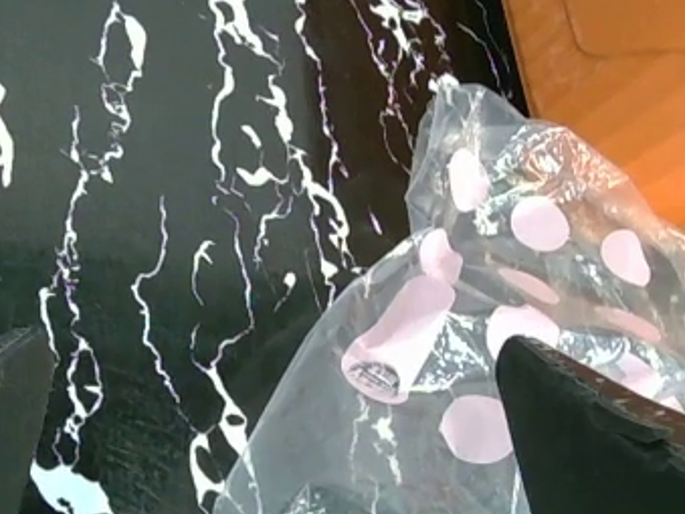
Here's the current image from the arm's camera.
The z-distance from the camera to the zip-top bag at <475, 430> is 27 cm.
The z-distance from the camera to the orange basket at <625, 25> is 38 cm.
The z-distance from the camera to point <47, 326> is 26 cm.
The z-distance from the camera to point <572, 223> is 34 cm.
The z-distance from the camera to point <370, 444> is 27 cm.
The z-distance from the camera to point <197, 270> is 30 cm.
